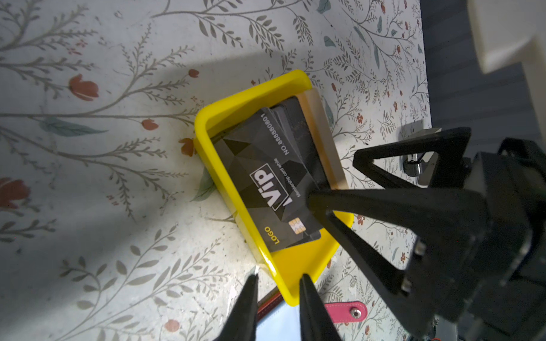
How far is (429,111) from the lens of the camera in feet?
1.69

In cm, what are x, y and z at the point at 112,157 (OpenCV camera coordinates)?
(-8.6, -0.7, 10.9)

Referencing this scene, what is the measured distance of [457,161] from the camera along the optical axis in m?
0.13

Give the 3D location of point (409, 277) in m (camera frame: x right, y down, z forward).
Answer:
(0.056, 0.041, 0.081)

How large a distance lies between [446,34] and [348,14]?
1.250 ft

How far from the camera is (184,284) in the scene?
0.424 feet

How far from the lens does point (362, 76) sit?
10.97 inches

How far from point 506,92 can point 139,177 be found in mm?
656

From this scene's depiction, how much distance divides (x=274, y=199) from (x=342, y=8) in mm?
258

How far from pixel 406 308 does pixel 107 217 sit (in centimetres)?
14.8

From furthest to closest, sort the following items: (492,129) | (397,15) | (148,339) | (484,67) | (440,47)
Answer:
1. (440,47)
2. (492,129)
3. (397,15)
4. (148,339)
5. (484,67)

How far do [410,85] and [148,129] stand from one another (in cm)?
46.5

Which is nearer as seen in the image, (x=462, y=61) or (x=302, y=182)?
(x=302, y=182)

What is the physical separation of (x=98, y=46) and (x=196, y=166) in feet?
0.25

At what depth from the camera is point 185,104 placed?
0.13 meters

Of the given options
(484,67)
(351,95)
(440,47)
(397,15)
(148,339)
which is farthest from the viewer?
(440,47)

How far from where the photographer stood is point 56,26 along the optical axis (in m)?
0.10

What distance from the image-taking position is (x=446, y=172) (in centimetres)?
13.8

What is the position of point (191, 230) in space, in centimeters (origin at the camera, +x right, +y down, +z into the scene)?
(-5.4, 3.7, 13.3)

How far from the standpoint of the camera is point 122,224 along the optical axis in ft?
0.36

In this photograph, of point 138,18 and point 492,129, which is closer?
point 138,18

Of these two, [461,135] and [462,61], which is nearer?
[461,135]

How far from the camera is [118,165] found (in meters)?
0.11
